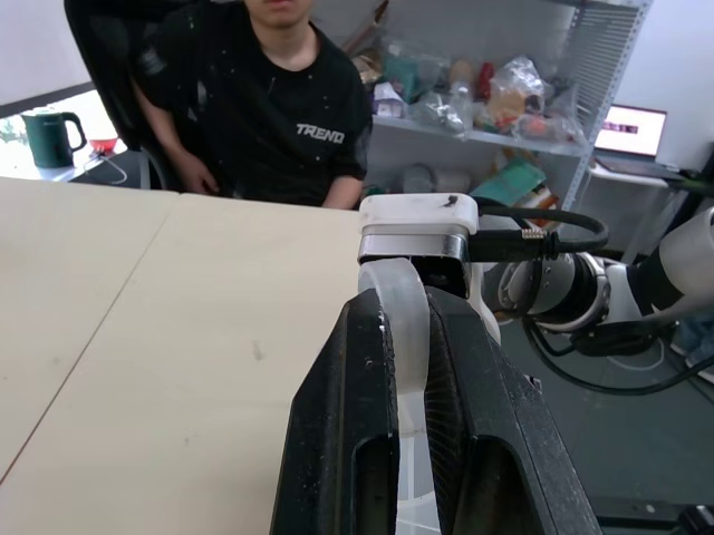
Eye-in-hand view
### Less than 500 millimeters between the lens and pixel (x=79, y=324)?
Yep.

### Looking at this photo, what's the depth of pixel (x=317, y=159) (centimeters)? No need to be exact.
Approximately 98 centimeters.

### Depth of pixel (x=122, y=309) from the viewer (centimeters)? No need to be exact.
Approximately 42 centimeters.

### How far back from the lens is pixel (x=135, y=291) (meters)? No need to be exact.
Approximately 0.45 meters.

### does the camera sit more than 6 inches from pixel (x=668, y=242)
Yep.

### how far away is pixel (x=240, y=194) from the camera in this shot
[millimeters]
Approximately 1033 millimeters.

